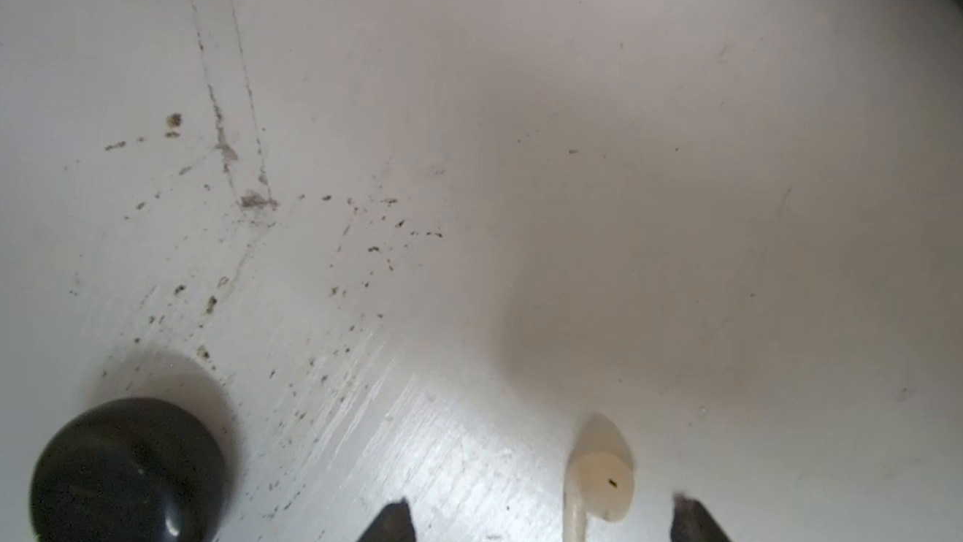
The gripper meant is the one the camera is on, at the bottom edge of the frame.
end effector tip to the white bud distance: 47 millimetres
